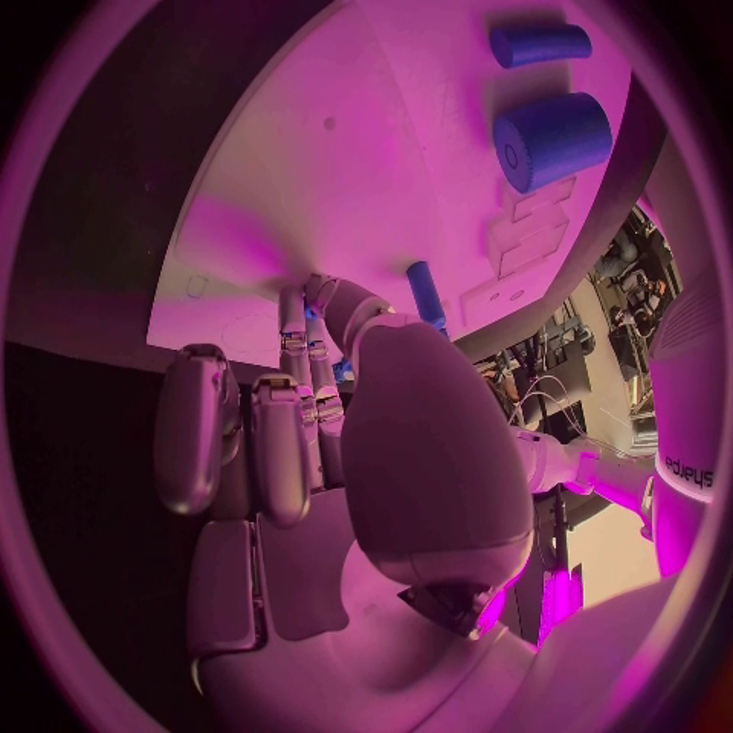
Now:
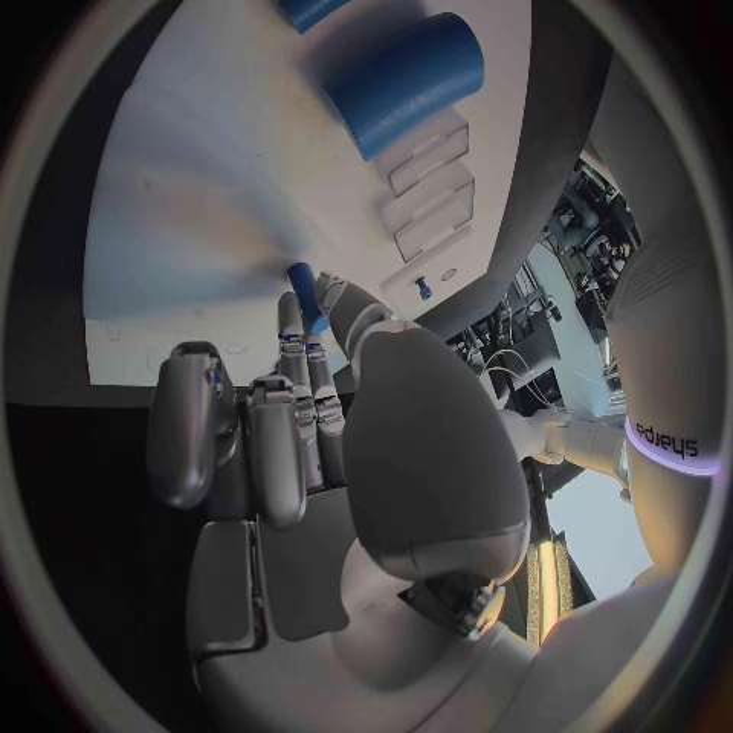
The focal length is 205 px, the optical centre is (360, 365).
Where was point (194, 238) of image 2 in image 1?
[333, 205]
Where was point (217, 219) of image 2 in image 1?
[364, 193]
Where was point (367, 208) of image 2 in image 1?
[481, 224]
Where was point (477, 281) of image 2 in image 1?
[532, 304]
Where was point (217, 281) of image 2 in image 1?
[334, 258]
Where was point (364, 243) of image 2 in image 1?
[467, 254]
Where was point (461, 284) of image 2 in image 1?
[520, 305]
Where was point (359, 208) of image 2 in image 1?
[476, 223]
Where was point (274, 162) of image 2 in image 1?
[434, 159]
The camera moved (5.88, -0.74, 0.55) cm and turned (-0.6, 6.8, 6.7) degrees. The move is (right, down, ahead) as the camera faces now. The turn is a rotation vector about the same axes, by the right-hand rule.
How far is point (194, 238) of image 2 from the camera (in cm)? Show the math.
In image 1: (333, 205)
Lens distortion: too large to triangulate
Depth ≈ 8.2 cm
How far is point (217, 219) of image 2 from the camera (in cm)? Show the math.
In image 1: (364, 193)
Lens distortion: too large to triangulate
Depth ≈ 8.2 cm
